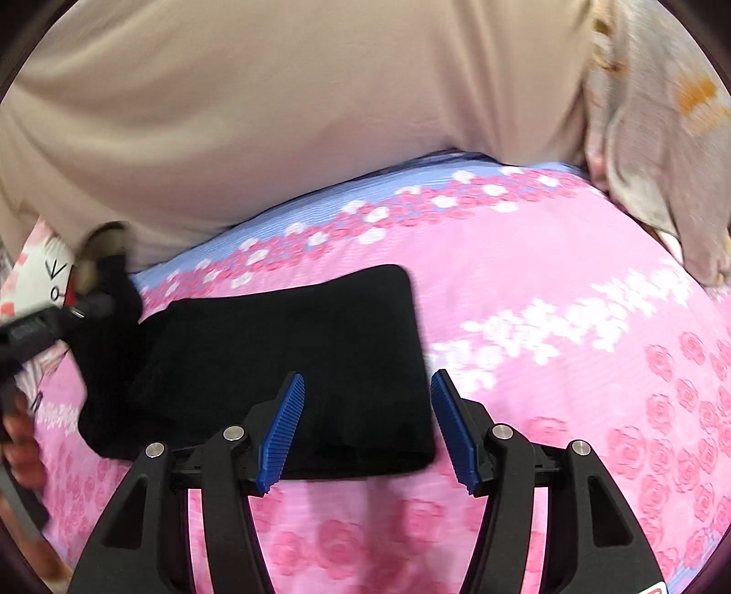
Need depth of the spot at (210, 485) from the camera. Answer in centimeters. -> about 5.2 centimeters
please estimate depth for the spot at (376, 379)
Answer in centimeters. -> about 20.6 centimeters
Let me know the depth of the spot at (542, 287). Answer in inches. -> about 9.3 inches
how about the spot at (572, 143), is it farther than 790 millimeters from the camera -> no
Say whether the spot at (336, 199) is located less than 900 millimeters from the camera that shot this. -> yes
